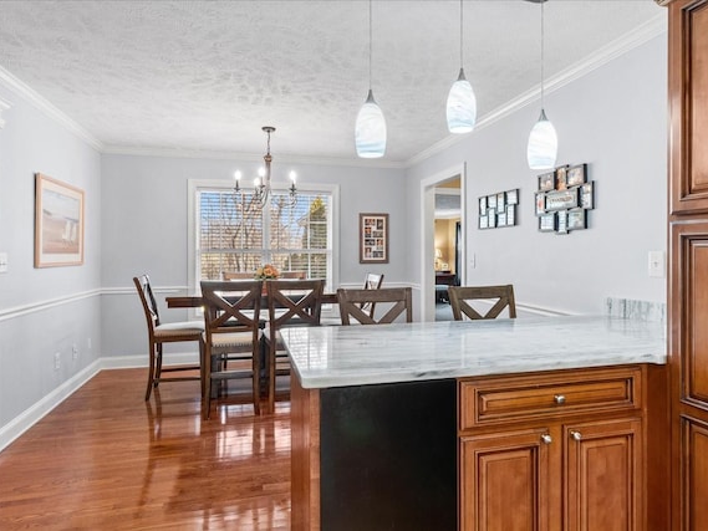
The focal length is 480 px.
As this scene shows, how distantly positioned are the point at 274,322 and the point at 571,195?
7.54 ft

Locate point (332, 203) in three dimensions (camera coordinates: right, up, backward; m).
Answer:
(-0.25, 0.75, -5.77)

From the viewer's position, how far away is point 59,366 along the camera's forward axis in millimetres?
4031

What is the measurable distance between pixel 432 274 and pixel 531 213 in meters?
2.20

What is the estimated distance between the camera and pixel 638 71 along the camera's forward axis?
2.44 m

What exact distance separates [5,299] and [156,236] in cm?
226

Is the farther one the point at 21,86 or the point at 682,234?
the point at 21,86

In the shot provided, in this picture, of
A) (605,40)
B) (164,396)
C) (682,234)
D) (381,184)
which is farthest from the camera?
(381,184)

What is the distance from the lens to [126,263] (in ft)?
17.2

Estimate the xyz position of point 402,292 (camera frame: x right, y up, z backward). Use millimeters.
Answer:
(264, -148, -2580)

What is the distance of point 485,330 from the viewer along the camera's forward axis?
2187 mm

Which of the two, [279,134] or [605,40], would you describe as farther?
[279,134]

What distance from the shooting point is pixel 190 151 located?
210 inches

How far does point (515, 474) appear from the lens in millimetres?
1547

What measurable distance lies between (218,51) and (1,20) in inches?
39.5

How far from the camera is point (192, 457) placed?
2.91 m

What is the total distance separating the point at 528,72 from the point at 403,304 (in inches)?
65.8

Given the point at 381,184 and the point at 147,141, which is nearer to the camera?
the point at 147,141

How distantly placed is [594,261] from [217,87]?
2.68 metres

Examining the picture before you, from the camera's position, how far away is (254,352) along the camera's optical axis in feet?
12.1

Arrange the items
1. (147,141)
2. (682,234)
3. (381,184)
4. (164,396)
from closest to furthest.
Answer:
(682,234)
(164,396)
(147,141)
(381,184)

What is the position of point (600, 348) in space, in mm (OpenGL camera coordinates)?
(902, -305, -1718)

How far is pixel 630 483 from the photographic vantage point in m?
1.65
